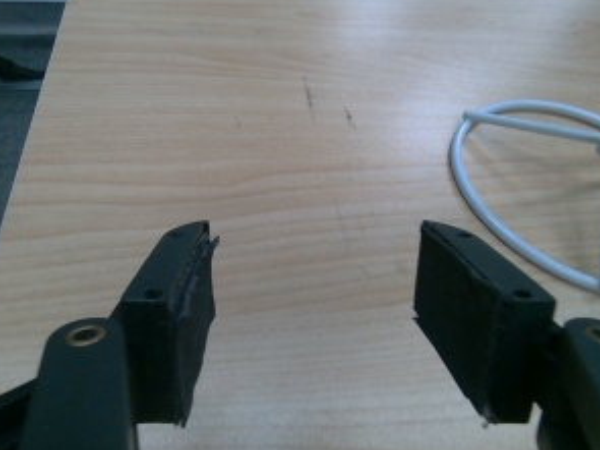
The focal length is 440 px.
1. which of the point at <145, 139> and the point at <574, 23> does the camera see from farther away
the point at <574, 23>
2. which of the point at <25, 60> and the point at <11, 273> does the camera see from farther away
the point at <25, 60>
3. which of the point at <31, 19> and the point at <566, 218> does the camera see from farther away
the point at <31, 19>
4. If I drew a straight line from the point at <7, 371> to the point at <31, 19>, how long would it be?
156.5 cm
